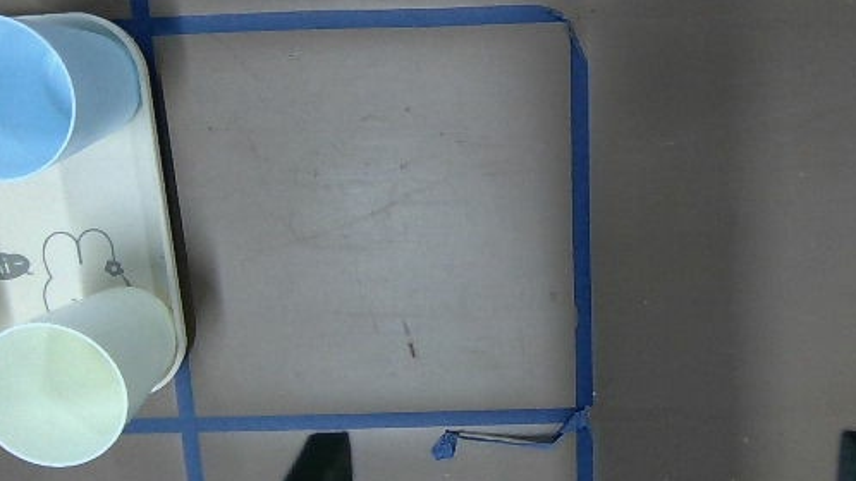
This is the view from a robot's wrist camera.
Query: Which way should the gripper move sideways to bump into the cup, right or left, from the camera's view?
(1) right
(2) left
Result: 2
Query: Is the cup inside a full-height crop that spans from the image's left edge to the gripper?
(1) yes
(2) no
Result: 1
Query: Swinging the camera right or left: which one points it more at the tray at (76, 231)?
(1) right
(2) left
Result: 2
